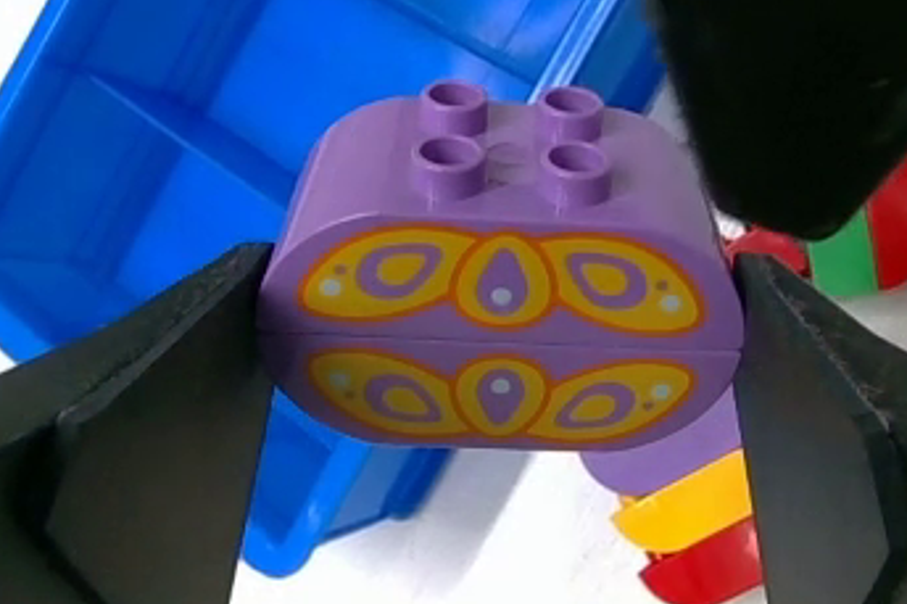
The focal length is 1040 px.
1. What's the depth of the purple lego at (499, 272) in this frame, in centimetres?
approx. 12.8 centimetres
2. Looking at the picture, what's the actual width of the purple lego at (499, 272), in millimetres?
approx. 56 millimetres
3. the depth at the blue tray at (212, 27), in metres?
approx. 0.434 metres
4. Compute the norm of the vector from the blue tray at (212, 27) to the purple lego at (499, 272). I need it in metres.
approx. 0.340 metres
